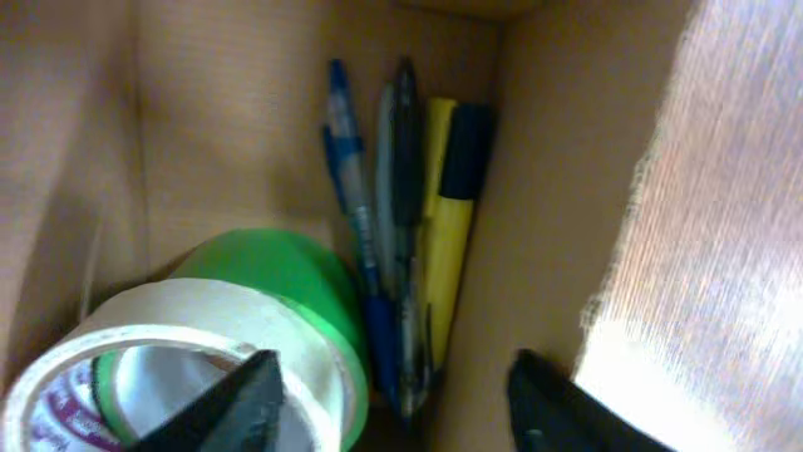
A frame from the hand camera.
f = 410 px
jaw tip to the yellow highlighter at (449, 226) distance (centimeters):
6.5
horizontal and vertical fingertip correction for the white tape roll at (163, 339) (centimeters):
left by 5.7, then up by 0.4
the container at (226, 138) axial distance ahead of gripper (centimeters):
8.7
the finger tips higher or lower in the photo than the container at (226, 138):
lower
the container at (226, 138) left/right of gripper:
left
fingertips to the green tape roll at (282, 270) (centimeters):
6.2
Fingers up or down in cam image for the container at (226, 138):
up
